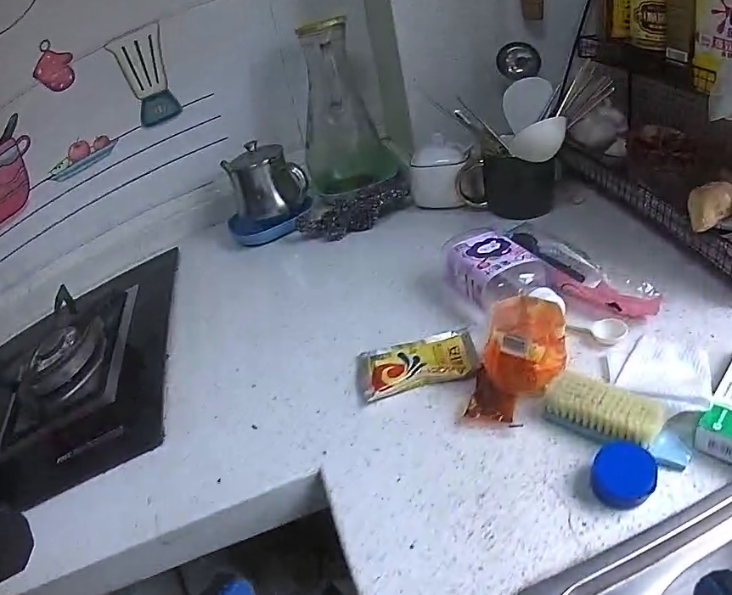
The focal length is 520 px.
the surface at <574, 491> depth: 31 cm
lens-to-surface at <350, 47> distance: 76 cm
Distance (the surface at <589, 227>, the surface at <563, 147>): 15 cm
